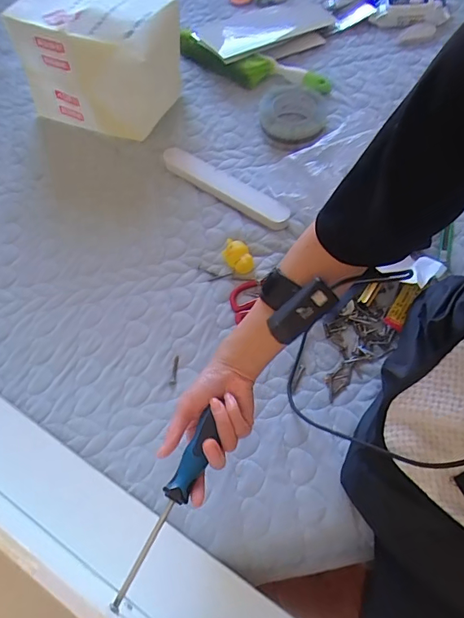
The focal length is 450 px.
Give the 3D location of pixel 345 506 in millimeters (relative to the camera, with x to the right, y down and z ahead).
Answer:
(132, 229, 518)

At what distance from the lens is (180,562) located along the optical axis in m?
0.48

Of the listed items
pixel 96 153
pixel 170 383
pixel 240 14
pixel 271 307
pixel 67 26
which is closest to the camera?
pixel 271 307

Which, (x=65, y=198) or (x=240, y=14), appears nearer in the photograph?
(x=65, y=198)

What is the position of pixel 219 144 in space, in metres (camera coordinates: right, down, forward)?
(-0.022, -0.301, 0.817)

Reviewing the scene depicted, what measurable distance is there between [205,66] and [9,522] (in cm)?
85.7

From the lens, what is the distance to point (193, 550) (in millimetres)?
493

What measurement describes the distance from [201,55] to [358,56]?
1.068 feet

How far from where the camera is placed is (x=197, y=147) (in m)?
0.81

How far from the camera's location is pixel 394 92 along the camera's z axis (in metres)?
0.88

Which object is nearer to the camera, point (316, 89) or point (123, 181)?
point (123, 181)

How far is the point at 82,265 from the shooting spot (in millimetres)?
694

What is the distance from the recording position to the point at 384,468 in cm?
46.8

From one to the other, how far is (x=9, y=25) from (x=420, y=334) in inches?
30.05

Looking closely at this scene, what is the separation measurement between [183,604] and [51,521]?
0.565 feet

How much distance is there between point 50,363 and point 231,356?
281mm

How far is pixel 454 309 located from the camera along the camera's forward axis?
482mm

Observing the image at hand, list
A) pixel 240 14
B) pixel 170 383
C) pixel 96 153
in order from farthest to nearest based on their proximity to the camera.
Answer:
1. pixel 240 14
2. pixel 96 153
3. pixel 170 383

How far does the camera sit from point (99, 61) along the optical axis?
732mm

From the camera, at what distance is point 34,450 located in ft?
1.81

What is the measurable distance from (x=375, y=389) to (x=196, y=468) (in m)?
0.28

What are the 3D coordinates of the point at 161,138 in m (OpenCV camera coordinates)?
(-0.125, -0.302, 0.789)

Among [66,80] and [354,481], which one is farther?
[66,80]
